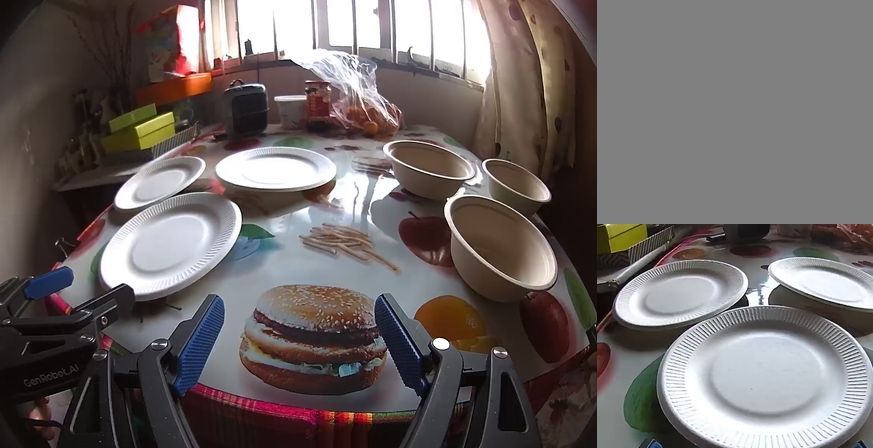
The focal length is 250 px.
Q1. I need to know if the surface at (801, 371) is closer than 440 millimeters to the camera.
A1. yep

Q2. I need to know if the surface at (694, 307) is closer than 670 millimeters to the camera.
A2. yep

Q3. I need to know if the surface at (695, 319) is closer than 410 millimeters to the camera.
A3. yep

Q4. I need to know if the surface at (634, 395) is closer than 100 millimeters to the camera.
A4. nope

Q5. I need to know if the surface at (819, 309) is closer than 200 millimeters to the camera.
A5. nope

